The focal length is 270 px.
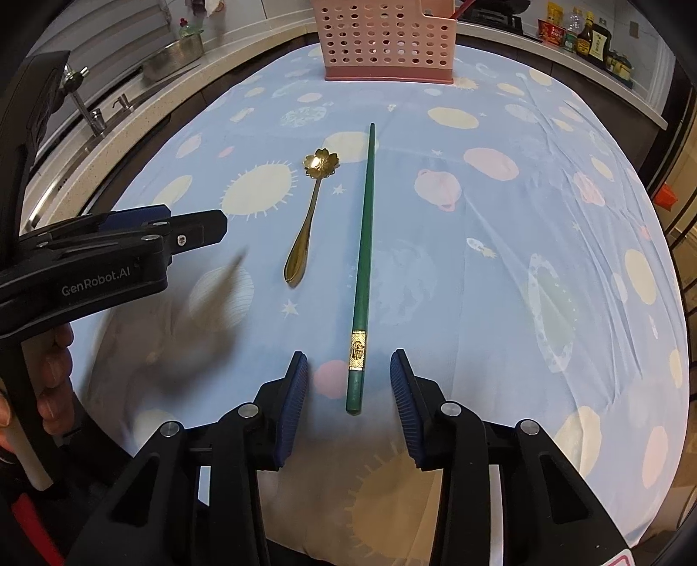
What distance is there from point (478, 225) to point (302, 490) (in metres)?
0.181

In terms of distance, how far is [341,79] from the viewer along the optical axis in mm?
293

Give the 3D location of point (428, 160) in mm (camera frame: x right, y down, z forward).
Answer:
(62, -105, 190)

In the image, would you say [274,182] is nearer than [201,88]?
Yes

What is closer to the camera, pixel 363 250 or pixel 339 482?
pixel 339 482

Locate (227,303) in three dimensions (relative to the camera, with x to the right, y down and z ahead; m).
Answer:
(-0.074, 0.007, 0.152)

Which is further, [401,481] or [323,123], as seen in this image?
[323,123]

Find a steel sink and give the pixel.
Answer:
(174,59)

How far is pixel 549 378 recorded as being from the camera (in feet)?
0.361

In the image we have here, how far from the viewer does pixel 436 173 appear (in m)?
0.182

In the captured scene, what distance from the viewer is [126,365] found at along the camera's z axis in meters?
0.139

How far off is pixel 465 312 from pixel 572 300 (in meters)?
0.078

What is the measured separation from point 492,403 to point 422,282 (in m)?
0.074

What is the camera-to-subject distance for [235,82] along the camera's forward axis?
454 millimetres

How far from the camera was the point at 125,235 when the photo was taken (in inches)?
2.64

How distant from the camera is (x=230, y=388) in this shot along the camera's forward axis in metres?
0.128

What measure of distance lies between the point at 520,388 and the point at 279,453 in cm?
11.6

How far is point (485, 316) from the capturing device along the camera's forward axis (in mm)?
131
